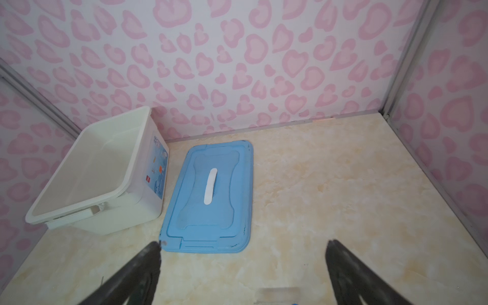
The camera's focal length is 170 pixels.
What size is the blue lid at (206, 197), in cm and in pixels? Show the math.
Physical size ≈ 32.5 cm
Opposite edges: (204, 252), (208, 144)
Size in pixels = √((208 − 204)² + (252 − 144)²) = 108 px
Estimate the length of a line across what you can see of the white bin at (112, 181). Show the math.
Physical size ≈ 30.7 cm
Opposite edges: (80, 134), (113, 231)
Size in pixels = √((113 − 80)² + (231 − 134)²) = 102 px
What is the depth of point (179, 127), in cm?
69.7
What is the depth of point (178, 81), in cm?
56.4
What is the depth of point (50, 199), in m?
0.42
